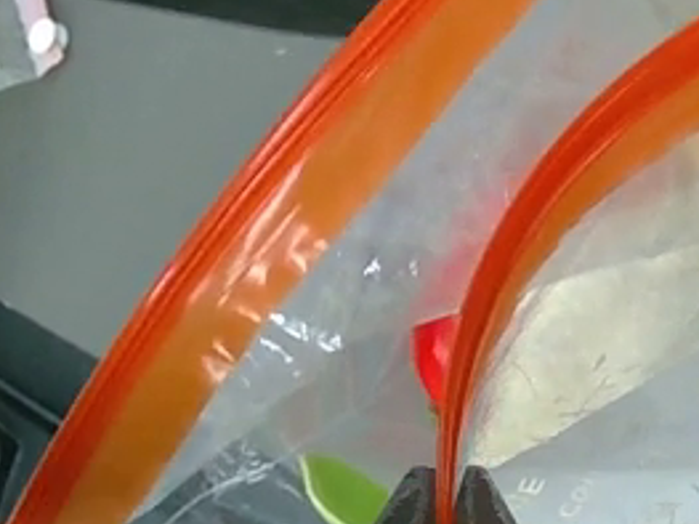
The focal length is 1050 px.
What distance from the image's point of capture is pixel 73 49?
498 millimetres

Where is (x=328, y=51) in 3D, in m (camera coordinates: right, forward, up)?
(-0.007, 0.403, 0.078)

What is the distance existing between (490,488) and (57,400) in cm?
36.3

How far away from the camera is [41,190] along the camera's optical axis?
494 mm

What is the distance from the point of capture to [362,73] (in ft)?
0.36

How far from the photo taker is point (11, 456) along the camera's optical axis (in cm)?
46.4

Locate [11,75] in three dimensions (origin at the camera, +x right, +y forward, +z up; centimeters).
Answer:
(-15.4, 50.9, 8.5)

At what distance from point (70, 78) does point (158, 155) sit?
0.244 feet

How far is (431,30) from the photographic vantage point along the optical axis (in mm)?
112

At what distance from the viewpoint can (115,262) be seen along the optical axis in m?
0.46

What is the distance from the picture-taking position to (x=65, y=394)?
0.46 m

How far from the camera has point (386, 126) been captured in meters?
0.11

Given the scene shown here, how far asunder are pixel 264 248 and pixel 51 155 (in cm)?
40.1
